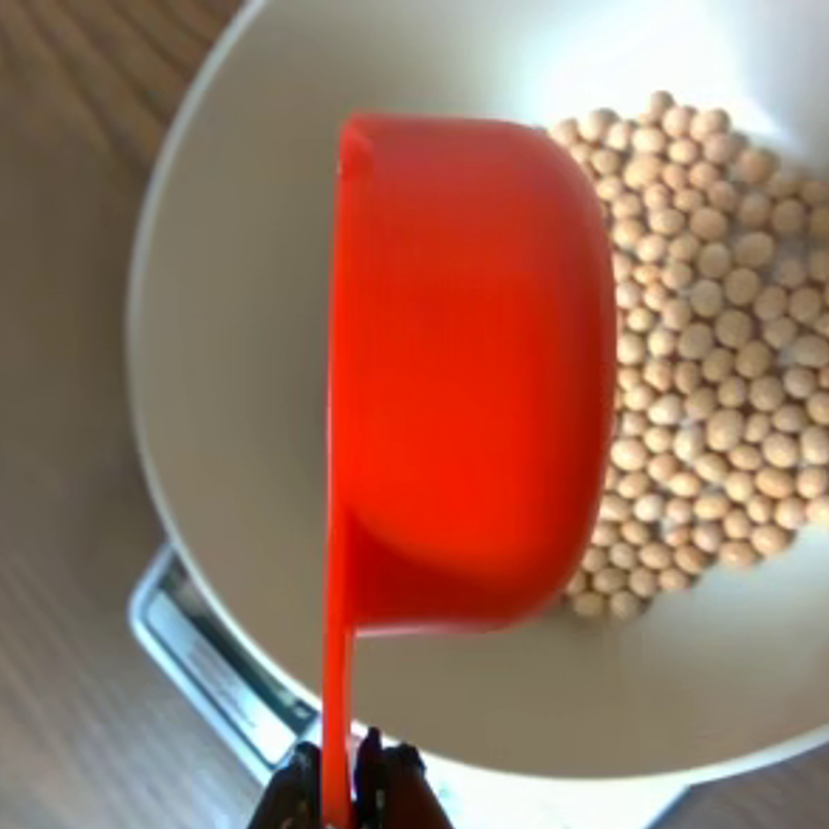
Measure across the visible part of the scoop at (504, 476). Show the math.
True size ~ 2.9 cm
Endpoints: (329, 473), (601, 479)
Apparent size = sqrt((601 - 329)**2 + (479 - 473)**2) = 272 px
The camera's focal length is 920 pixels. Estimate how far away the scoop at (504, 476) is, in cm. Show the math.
Depth = focal length * true size / apparent size = 920 * 2.9 / 272 = 9.8 cm
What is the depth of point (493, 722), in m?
0.17
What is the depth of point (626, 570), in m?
0.20
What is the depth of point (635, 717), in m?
0.16
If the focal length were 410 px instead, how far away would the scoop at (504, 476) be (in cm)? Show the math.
Depth = focal length * true size / apparent size = 410 * 2.9 / 272 = 4.4 cm
